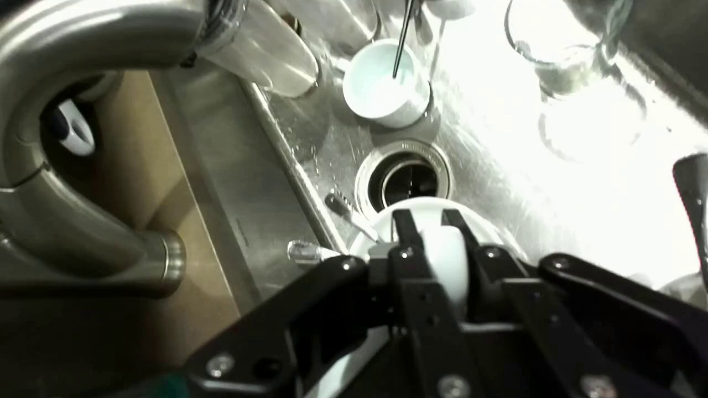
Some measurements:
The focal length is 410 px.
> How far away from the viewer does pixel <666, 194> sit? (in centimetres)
35.5
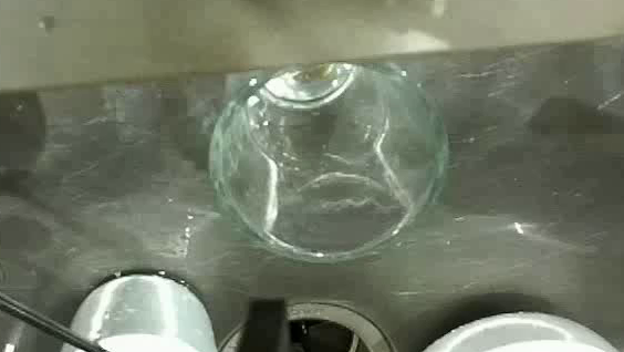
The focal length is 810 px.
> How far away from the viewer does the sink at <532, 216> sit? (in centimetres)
46.3
